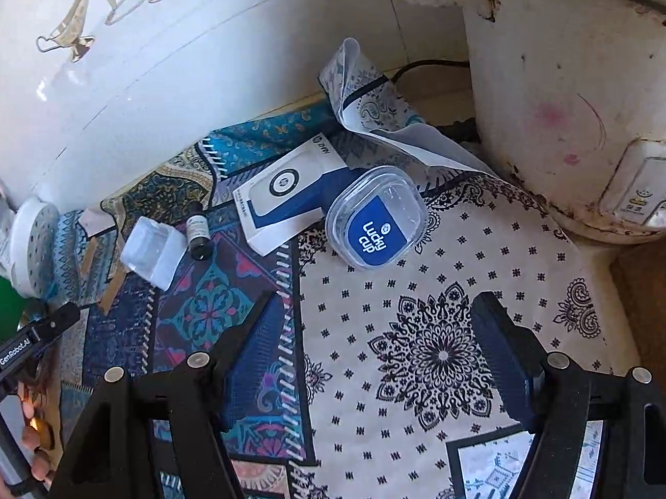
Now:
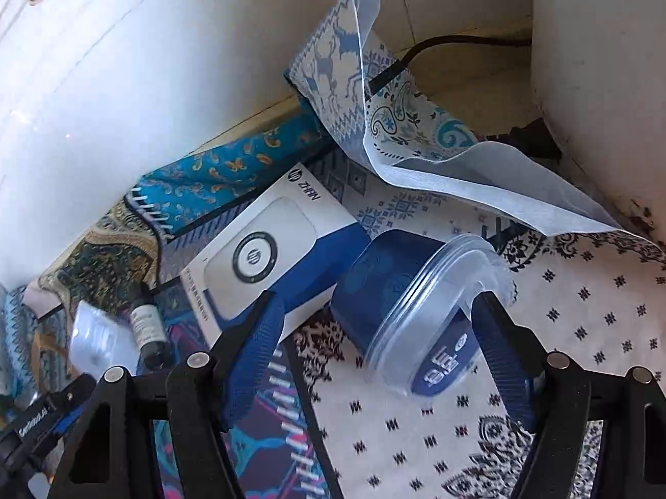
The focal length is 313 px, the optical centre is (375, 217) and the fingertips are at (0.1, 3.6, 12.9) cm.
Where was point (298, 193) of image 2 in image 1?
[317, 149]
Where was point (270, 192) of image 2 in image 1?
[299, 148]
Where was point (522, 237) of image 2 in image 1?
[451, 190]
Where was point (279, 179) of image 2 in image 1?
[307, 141]
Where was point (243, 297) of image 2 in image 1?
[273, 203]
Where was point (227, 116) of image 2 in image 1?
[279, 99]
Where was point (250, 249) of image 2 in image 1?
[282, 178]
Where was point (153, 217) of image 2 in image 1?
[214, 161]
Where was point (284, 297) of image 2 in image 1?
[297, 204]
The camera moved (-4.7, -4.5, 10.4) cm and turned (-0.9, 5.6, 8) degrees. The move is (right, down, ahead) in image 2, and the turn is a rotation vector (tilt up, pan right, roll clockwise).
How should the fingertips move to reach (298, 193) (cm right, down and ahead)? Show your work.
Match in image 1: (317, 149)
Lens distortion: small
Without the rotation = (317, 149) rotated by (0.9, -5.6, -8) degrees = (275, 153)
Shift in y = 153 − 193 = -40 px
Pixels from centre = 153 − 217 = -64 px
Depth = (focal length × move down − pixels from centre × move ahead) ÷ shift = (313 × (-4.5) − (-64) × 10.4) ÷ (-40) = (-1408.5 − (-665.6)) ÷ (-40) = -742.9 ÷ (-40) = 18.6 cm
Right of the camera = (x − centre x) × depth ÷ focal length = (298 − 375) × 18.6 ÷ 313 = -4.6 cm
Down from the camera = (y − centre y) × depth ÷ focal length = (193 − 217) × 18.6 ÷ 313 = -1.4 cm
Offset = (right, down, depth) − fingertips = (-4.6, -1.4, 18.6) − (0.1, 3.6, 12.9) = (-4.7, -5.0, 5.7) cm
Would the fingertips close on that exact spot? no
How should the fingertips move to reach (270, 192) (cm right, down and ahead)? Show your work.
Match in image 1: (299, 148)
Lens distortion: too large to triangulate
Depth by eye ≈ 18.3 cm
Right of the camera ≈ -6.4 cm
Down from the camera ≈ -1.5 cm
Offset = (right, down, depth) − fingertips = (-6.4, -1.5, 18.3) − (0.1, 3.6, 12.9) = (-6.5, -5.1, 5.4) cm
Would the fingertips close on that exact spot? no
